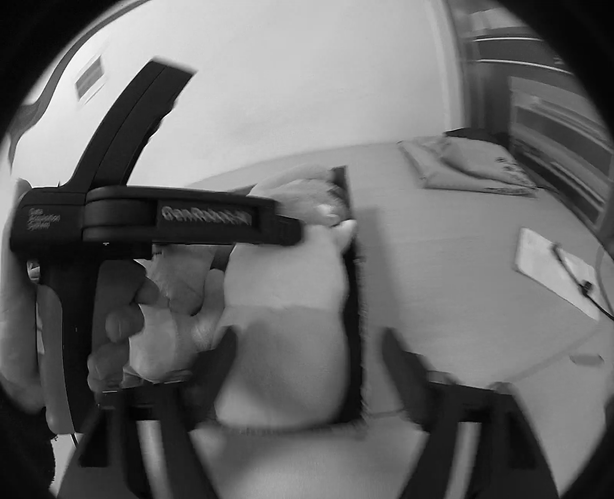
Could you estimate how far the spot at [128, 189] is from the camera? about 61 mm
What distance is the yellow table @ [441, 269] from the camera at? about 264 mm
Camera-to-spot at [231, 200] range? about 91 mm
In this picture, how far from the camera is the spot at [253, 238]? about 105 mm
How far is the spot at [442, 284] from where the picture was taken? about 248 mm
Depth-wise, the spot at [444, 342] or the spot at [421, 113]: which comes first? the spot at [444, 342]
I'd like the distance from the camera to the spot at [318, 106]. about 641 mm
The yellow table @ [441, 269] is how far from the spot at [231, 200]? about 266 mm
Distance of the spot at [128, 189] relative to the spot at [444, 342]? about 261 mm
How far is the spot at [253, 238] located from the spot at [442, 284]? about 235 mm
